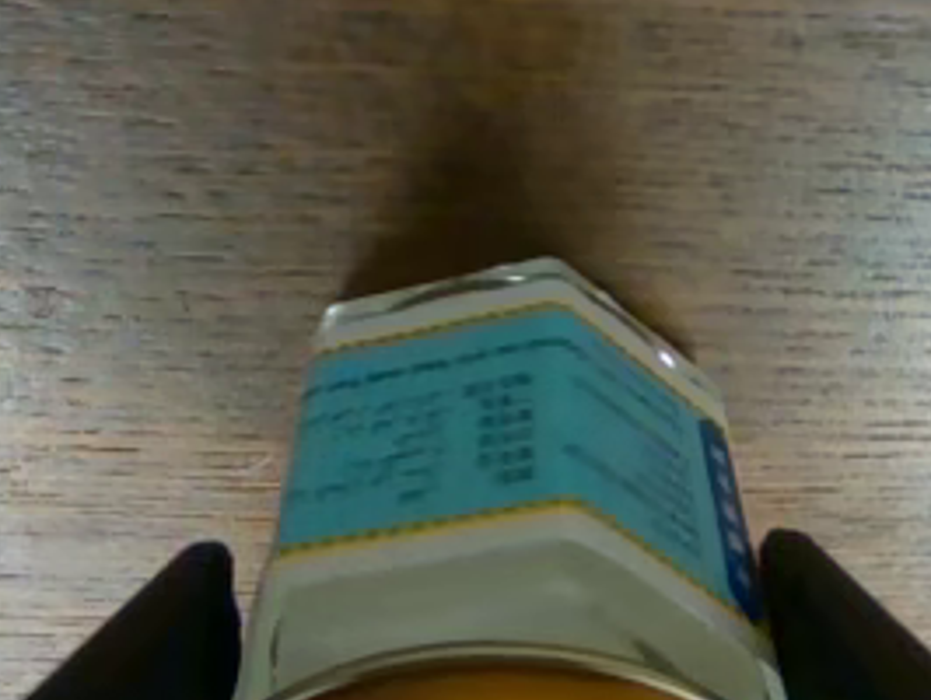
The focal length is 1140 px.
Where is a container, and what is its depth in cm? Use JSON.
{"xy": [509, 663], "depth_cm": 6.9}
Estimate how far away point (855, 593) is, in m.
0.08
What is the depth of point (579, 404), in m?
0.09
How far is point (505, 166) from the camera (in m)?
0.10
